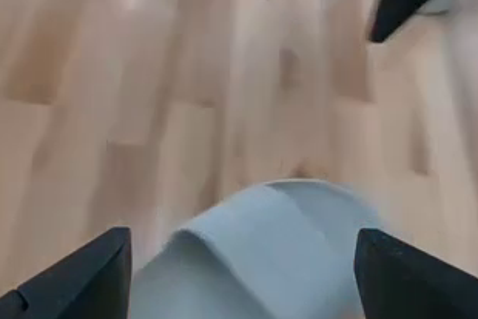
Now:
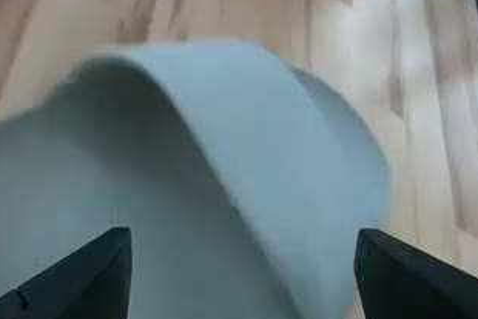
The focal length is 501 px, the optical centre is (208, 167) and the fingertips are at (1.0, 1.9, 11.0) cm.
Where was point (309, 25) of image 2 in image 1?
[333, 132]
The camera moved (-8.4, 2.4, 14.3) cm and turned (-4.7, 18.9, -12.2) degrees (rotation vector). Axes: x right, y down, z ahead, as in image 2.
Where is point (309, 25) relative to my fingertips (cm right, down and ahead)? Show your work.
In image 1: (333, 132)
Lens distortion: small
Without the rotation = (333, 132) rotated by (4.7, -18.9, 12.2) degrees = (175, 101)
Shift in x = 175 - 309 = -134 px
Pixels from centre = 175 - 208 = -33 px
Depth = (focal length × move right - pixels from centre × move ahead) / shift = (501 × (-8.4) - (-33) × 14.3) / (-134) = (-4208.4 - (-471.9)) / (-134) = -3736.5 / (-134) = 27.9 cm
Right of the camera = (x - centre x) × depth / focal length = (309 - 208) × 27.9 / 501 = 5.6 cm
Down from the camera = (y - centre y) × depth / focal length = (25 - 167) × 27.9 / 501 = -7.9 cm
Offset = (right, down, depth) - fingertips = (5.6, -7.9, 27.9) - (1.0, 1.9, 11.0) = (4.6, -9.8, 16.9) cm
Between the fingers? no
